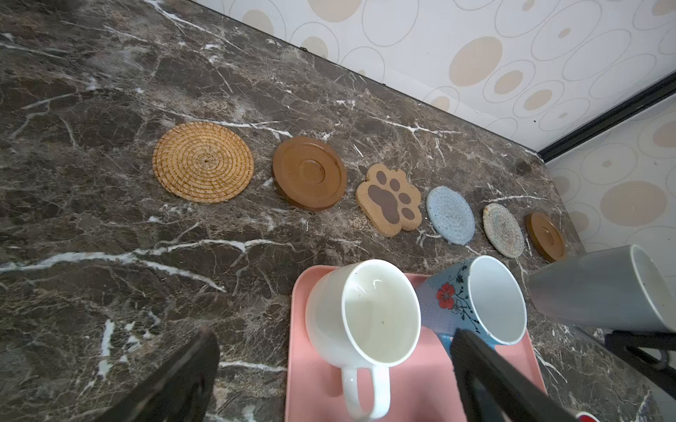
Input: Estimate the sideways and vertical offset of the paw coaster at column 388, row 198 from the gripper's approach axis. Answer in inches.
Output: right 3.5 in, down 2.5 in
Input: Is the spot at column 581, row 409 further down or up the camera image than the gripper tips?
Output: down
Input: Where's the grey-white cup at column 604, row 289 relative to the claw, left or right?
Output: right
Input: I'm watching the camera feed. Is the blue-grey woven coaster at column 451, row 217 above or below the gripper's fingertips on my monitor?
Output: above
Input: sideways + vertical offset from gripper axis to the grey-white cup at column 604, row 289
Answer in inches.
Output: right 10.8 in, down 3.3 in
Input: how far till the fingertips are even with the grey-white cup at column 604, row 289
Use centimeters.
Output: roughly 11.6 cm
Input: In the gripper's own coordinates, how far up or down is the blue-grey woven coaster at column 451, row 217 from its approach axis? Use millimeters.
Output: down 110 mm
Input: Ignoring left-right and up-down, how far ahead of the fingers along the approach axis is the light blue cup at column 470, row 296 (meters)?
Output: roughly 0.106 m
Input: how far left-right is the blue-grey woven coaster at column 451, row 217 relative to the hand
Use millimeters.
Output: right 211 mm
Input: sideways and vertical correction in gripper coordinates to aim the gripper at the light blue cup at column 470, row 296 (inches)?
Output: right 5.2 in, down 3.2 in
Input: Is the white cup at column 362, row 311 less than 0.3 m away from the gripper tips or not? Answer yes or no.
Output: yes
